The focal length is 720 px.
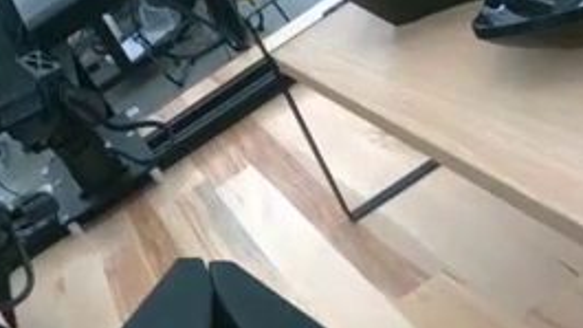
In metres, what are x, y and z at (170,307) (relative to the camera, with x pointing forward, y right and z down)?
(0.085, -0.015, 0.017)

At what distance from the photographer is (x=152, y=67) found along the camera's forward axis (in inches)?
136.56

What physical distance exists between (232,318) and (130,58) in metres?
3.55

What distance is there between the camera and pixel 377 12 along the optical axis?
41.4 centimetres

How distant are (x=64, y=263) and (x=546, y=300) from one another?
18.17 inches

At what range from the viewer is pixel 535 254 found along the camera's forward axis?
45.6 centimetres

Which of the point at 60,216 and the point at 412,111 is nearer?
the point at 412,111

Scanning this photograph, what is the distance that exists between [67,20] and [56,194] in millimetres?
539

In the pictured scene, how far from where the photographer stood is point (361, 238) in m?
0.53

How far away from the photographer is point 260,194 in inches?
25.36

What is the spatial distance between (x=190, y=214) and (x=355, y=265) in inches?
8.29

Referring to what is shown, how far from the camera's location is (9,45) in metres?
0.64

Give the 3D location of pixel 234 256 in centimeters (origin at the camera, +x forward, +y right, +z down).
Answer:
(58.1, -4.9, 7.5)

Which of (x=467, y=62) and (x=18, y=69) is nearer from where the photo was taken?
(x=467, y=62)

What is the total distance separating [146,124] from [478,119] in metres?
0.55

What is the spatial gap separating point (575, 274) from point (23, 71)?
1.601 feet

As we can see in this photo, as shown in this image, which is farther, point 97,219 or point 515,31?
point 97,219

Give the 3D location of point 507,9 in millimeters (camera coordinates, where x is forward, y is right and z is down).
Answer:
(321, 87, -64)

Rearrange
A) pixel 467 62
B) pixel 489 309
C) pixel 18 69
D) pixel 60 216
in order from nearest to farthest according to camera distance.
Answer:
pixel 467 62, pixel 489 309, pixel 18 69, pixel 60 216

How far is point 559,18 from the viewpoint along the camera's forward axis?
301mm

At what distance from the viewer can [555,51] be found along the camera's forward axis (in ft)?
1.08

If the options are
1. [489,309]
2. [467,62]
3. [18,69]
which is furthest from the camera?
[18,69]

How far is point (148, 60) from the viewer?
11.557 ft
